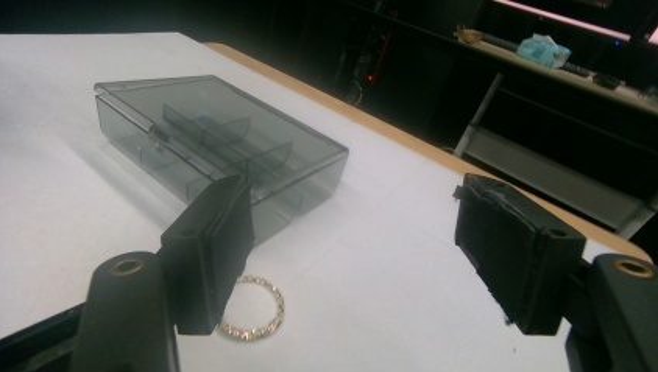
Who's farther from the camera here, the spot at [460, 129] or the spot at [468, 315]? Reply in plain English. Probably the spot at [460, 129].
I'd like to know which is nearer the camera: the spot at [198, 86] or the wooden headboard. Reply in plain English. I'd need a view that shows the wooden headboard, and this one doesn't.
